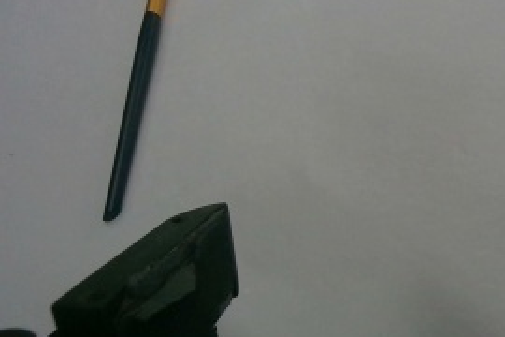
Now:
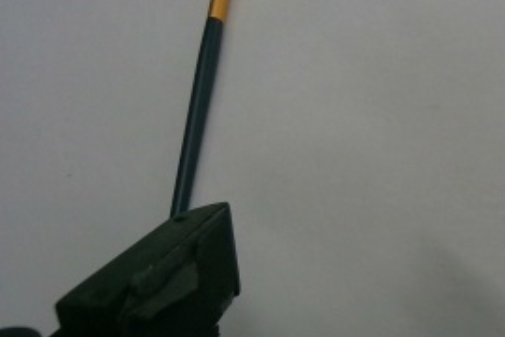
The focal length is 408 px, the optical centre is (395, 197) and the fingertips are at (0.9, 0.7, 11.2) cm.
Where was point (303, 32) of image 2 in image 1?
[236, 22]
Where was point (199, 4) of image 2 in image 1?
[137, 3]
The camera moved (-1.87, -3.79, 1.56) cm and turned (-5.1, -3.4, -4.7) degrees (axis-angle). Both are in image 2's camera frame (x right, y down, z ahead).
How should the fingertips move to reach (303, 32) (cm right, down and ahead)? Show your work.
In image 1: (236, 22)
Lens distortion: small
With the camera's turn undone = (236, 22) rotated by (5.1, 3.4, 4.7) degrees = (273, -31)
Disparity in y = -31 - 32 = -63 px
Pixels from centre = -31 - 197 = -228 px
Depth = (focal length × move down - pixels from centre × move ahead) / disparity = (408 × (-3.79) - (-228) × 1.56) / (-63) = (-1546.32 - (-355.68)) / (-63) = -1190.64 / (-63) = 18.9 cm
Right of the camera = (x - centre x) × depth / focal length = (303 - 395) × 18.9 / 408 = -4.3 cm
Down from the camera = (y - centre y) × depth / focal length = (32 - 197) × 18.9 / 408 = -7.6 cm
Offset = (right, down, depth) - fingertips = (-4.3, -7.6, 18.9) - (0.9, 0.7, 11.2) = (-5.2, -8.3, 7.7) cm
Between the fingers? no
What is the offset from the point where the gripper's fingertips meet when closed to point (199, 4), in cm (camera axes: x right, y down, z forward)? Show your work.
In image 1: (137, 3)
Lens distortion: small
With the camera's turn undone = (137, 3) rotated by (5.1, 3.4, 4.7) degrees = (176, -56)
Disparity in y = -56 - 4 = -60 px
Pixels from centre = -56 - 197 = -253 px
Depth = (focal length × move down - pixels from centre × move ahead) / disparity = (408 × (-3.79) - (-253) × 1.56) / (-60) = (-1546.32 - (-394.68)) / (-60) = -1151.64 / (-60) = 19.2 cm
Right of the camera = (x - centre x) × depth / focal length = (199 - 395) × 19.2 / 408 = -9.2 cm
Down from the camera = (y - centre y) × depth / focal length = (4 - 197) × 19.2 / 408 = -9.1 cm
Offset = (right, down, depth) - fingertips = (-9.2, -9.1, 19.2) - (0.9, 0.7, 11.2) = (-10.1, -9.8, 8.0) cm
Between the fingers? no
